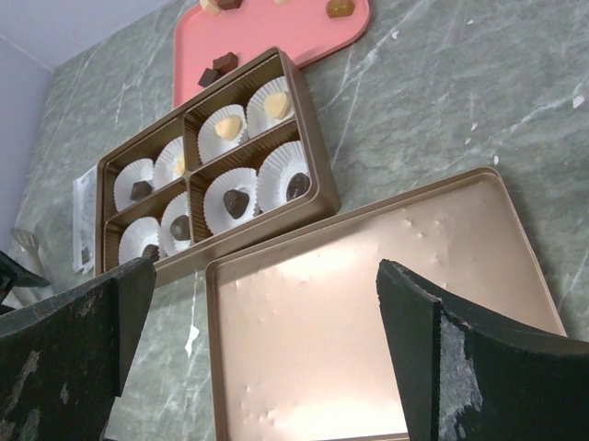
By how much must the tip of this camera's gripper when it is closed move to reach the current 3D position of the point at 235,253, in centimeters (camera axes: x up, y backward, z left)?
(-1.9, -30.3, 5.6)

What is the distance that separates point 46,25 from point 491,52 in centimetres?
82.8

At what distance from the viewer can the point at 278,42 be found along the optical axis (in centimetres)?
52.5

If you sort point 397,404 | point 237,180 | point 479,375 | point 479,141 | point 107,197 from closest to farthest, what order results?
point 479,375 → point 397,404 → point 479,141 → point 237,180 → point 107,197

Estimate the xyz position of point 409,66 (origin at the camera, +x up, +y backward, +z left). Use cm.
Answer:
(16.1, -42.0, -12.0)

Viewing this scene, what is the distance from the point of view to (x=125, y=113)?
67.1 centimetres

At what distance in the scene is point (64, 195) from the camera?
2.295 feet

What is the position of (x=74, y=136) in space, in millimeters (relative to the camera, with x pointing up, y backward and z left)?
(161, -743, 422)

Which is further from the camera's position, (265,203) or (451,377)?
(265,203)

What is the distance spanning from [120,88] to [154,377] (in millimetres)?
507

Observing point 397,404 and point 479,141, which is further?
point 479,141

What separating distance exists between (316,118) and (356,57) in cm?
8.5

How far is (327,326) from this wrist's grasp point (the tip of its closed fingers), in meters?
0.254

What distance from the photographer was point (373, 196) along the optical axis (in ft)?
1.312

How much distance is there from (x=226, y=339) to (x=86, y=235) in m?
0.337

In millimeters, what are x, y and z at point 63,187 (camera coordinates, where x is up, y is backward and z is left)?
(60, -709, 421)

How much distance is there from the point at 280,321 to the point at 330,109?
241mm

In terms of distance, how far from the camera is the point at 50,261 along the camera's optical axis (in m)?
0.664

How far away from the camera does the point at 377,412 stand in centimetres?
34.2

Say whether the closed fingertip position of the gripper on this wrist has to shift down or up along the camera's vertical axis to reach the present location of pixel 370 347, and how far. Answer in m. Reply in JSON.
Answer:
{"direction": "down", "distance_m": 0.096}

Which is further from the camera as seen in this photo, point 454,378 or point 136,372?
point 136,372

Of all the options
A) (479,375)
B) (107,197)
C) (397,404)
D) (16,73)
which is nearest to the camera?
(479,375)

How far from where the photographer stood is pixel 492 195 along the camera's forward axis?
344mm

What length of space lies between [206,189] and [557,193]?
0.356m

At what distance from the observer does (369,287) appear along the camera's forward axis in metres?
0.376

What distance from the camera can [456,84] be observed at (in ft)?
1.279

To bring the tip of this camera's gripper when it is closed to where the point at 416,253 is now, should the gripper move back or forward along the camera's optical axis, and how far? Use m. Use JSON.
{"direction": "forward", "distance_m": 0.213}
